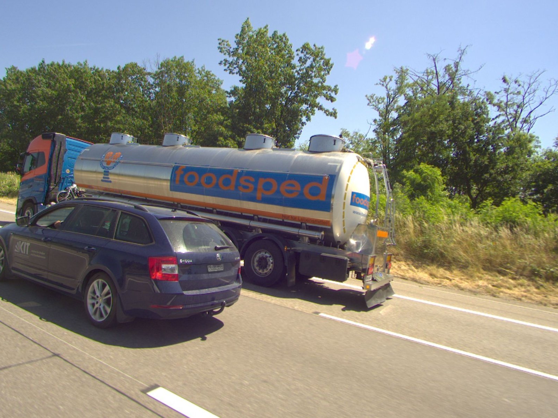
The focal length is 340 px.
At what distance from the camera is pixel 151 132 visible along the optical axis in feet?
137

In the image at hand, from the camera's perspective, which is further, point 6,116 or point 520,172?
point 6,116

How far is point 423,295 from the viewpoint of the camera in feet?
32.5

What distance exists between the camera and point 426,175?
1967cm

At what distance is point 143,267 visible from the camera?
3570 mm

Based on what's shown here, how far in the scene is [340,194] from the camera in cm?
727

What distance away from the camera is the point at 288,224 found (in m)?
8.51

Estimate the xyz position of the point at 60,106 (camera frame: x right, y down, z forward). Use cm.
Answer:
(-2791, -1255, 4287)

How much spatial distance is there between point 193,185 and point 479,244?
1118cm

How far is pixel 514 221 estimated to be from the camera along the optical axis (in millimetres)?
14253

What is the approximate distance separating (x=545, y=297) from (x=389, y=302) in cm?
668

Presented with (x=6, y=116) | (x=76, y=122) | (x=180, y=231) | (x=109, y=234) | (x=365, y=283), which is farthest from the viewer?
(x=6, y=116)

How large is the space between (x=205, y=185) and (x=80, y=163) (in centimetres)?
685

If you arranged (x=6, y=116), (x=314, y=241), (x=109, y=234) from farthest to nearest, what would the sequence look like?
(x=6, y=116) > (x=314, y=241) > (x=109, y=234)

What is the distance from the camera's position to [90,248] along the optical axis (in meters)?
4.06

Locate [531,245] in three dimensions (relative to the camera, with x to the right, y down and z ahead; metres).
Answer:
(9.53, 1.32, 13.49)

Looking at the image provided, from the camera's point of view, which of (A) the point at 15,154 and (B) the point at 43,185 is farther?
(A) the point at 15,154

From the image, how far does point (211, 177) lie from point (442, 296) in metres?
7.56

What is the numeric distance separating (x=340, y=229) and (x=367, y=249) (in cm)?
82

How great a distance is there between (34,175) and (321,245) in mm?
11679

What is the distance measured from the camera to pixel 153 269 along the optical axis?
11.3 ft

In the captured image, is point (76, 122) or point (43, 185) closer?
point (43, 185)

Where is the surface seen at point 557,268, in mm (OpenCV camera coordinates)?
(9637, 1994, 12396)
